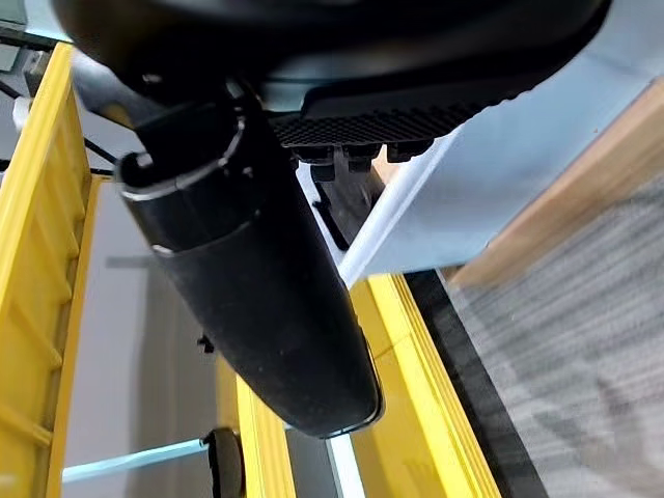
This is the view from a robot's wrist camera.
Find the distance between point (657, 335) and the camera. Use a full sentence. From where the picture was taken, point (657, 335) is about 49.5 centimetres away.
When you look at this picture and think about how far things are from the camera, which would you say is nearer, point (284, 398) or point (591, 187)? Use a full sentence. Checking point (284, 398) against point (591, 187), the one with less depth is point (284, 398).
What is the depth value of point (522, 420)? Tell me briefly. Judging by eye, point (522, 420) is 68.4 centimetres from the camera.
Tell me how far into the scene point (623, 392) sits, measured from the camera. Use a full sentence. Relative to the camera, point (623, 392) sits at a depth of 53.2 centimetres.
